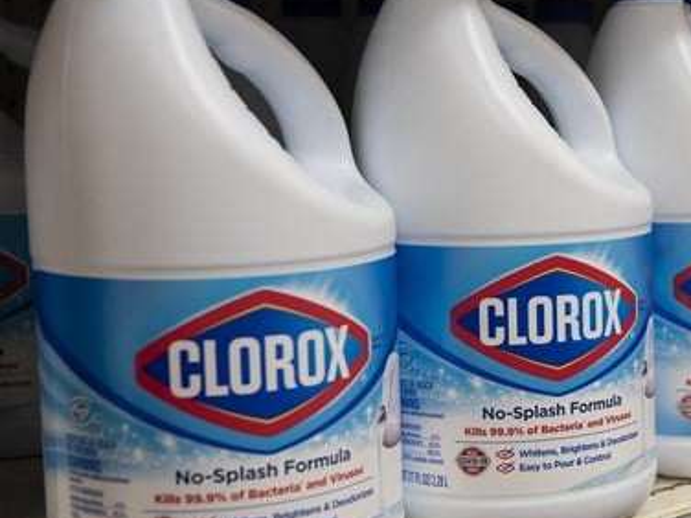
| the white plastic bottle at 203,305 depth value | 0.729 m |
